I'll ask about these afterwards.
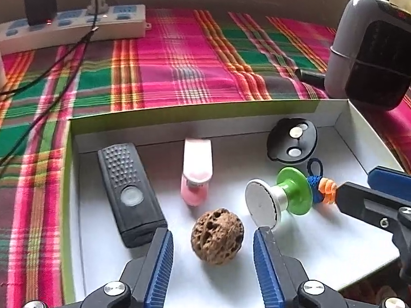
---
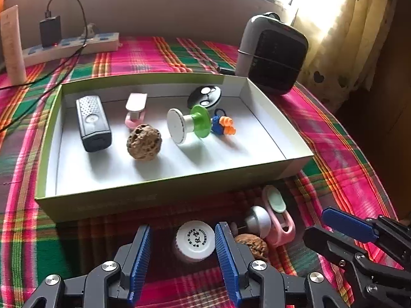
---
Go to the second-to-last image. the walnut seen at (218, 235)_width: 2.8 cm.
